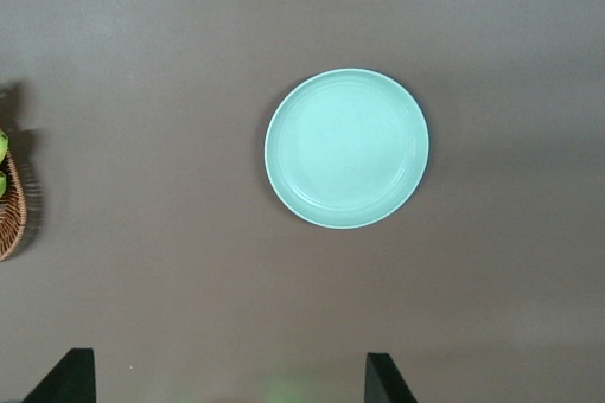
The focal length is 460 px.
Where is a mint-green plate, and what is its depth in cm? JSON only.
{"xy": [346, 134], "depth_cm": 57.2}
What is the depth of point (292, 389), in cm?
70.8
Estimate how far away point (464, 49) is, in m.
0.54
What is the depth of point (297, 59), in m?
0.55
